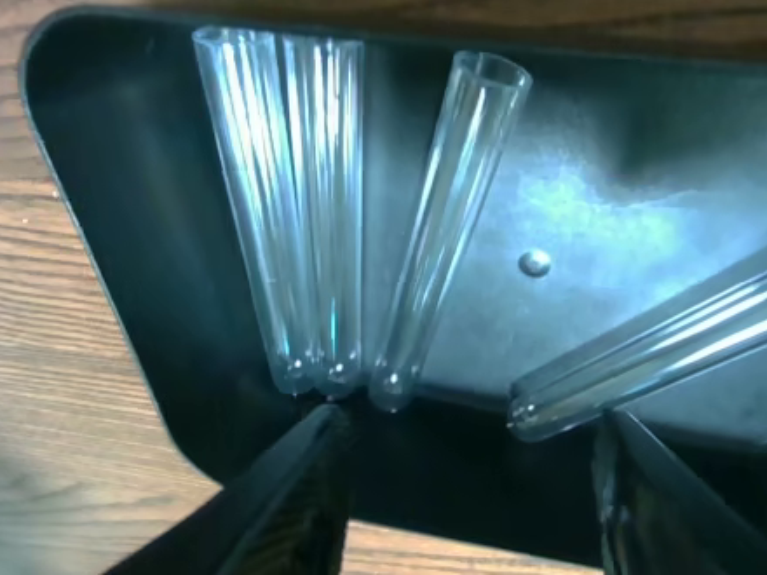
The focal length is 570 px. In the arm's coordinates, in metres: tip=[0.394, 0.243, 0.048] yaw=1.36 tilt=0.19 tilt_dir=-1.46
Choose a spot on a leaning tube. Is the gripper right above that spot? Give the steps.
Leaning tube: pixel (447, 209)
Where the gripper would land: (520, 261)
Offset right in the image ~ -0.020 m
Offset up in the image ~ 0.013 m
Image right, in the arm's axes = (cos(yaw), sin(yaw)) = (cos(1.36), sin(1.36)) = (0.209, 0.978)
Image up, in the arm's axes = (-sin(yaw), cos(yaw)) = (-0.978, 0.209)
Move = offset right * image right + offset up * image up = -0.020 * (0.209, 0.978) + 0.013 * (-0.978, 0.209) = (-0.017, -0.017) m
Goal = tip + move = (0.394, 0.243) + (-0.017, -0.017) = (0.377, 0.226) m
Distance to move = sqrt((-0.017)**2 + (-0.017)**2) = 0.024 m
Lined up (within 0.02 m)? 0.024 >= 0.02, so no
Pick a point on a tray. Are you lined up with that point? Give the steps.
Tray: pixel (124, 209)
Where the gripper would land: (520, 261)
Offset right in the image ~ -0.084 m
Offset up in the image ~ 0.023 m
Image right, in the arm's axes = (cos(yaw), sin(yaw)) = (cos(1.36), sin(1.36)) = (0.209, 0.978)
Image up, in the arm's axes = (-sin(yaw), cos(yaw)) = (-0.978, 0.209)
Move = offset right * image right + offset up * image up = -0.084 * (0.209, 0.978) + 0.023 * (-0.978, 0.209) = (-0.040, -0.077) m
Goal = tip + move = (0.394, 0.243) + (-0.040, -0.077) = (0.354, 0.166) m
Distance to move = sqrt((-0.040)**2 + (-0.077)**2) = 0.087 m
Lined up (within 0.02 m)? 0.087 >= 0.02, so no
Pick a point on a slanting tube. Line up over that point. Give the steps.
Slanting tube: pixel (719, 324)
Where the gripper would land: (520, 261)
Offset right in the image ~ 0.053 m
Offset up in the image ~ -0.012 m
Image right, in the arm's axes = (cos(yaw), sin(yaw)) = (cos(1.36), sin(1.36)) = (0.209, 0.978)
Image up, in the arm's axes = (-sin(yaw), cos(yaw)) = (-0.978, 0.209)
Move = offset right * image right + offset up * image up = 0.053 * (0.209, 0.978) + (-0.012) * (-0.978, 0.209) = (0.023, 0.049) m
Goal = tip + move = (0.394, 0.243) + (0.023, 0.049) = (0.417, 0.292) m
Distance to move = sqrt(0.023**2 + 0.049**2) = 0.054 m
Lined up already (within 0.02 m)? 0.054 >= 0.02, so no
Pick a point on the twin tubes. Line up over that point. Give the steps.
Twin tubes: pixel (304, 209)
Where the gripper would land: (520, 261)
Offset right in the image ~ -0.058 m
Offset up in the image ~ 0.010 m
Image right, in the arm's axes = (cos(yaw), sin(yaw)) = (cos(1.36), sin(1.36)) = (0.209, 0.978)
Image up, in the arm's axes = (-sin(yaw), cos(yaw)) = (-0.978, 0.209)
Move = offset right * image right + offset up * image up = -0.058 * (0.209, 0.978) + 0.010 * (-0.978, 0.209) = (-0.022, -0.055) m
Goal = tip + move = (0.394, 0.243) + (-0.022, -0.055) = (0.372, 0.188) m
Distance to move = sqrt((-0.022)**2 + (-0.055)**2) = 0.059 m
Lined up already (within 0.02 m)? 0.059 >= 0.02, so no
